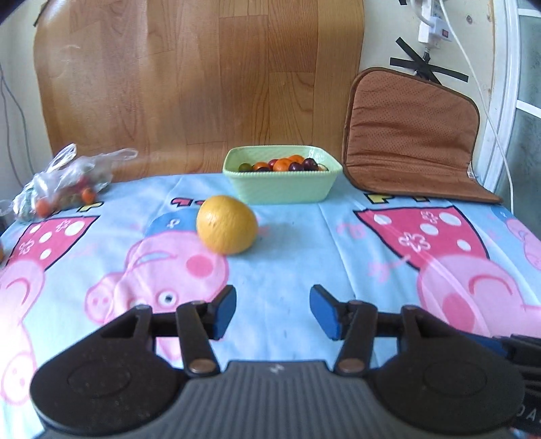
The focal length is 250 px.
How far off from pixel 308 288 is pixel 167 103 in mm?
445

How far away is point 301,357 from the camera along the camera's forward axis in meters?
0.172

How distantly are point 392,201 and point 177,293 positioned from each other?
1.110 ft

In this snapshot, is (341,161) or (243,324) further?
(341,161)

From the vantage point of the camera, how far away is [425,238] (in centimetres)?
28.9

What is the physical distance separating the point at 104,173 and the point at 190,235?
0.277 m

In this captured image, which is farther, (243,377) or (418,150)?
(418,150)

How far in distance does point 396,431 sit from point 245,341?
162 mm

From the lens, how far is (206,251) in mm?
271

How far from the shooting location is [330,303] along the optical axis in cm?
11.3

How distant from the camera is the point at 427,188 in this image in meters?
0.396

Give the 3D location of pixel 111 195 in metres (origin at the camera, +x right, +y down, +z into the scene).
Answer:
(-0.317, -0.071, 0.404)

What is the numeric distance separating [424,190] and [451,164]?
0.745ft

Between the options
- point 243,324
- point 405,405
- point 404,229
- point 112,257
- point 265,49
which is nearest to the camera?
point 405,405

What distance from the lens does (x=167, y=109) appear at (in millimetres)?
432

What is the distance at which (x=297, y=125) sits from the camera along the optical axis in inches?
18.91

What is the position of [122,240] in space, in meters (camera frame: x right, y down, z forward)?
(-0.201, 0.011, 0.284)

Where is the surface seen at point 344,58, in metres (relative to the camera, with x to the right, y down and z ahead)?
(0.128, -0.330, 0.382)

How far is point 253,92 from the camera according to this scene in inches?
16.81

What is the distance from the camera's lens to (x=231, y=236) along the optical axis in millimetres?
239

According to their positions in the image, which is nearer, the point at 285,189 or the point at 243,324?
the point at 243,324

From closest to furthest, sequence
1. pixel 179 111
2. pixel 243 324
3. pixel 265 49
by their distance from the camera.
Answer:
pixel 243 324, pixel 265 49, pixel 179 111

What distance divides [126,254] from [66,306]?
0.332 feet
